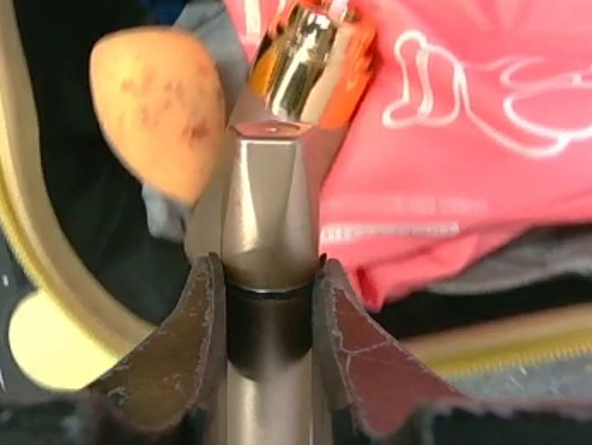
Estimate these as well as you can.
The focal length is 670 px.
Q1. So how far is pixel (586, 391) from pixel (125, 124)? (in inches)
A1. 9.0 in

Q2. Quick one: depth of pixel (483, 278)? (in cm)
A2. 21.2 cm

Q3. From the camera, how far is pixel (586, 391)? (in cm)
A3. 29.7 cm

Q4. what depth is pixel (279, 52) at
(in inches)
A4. 7.8 in

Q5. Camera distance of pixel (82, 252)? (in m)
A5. 0.218 m

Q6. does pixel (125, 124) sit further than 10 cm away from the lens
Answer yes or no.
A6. Yes

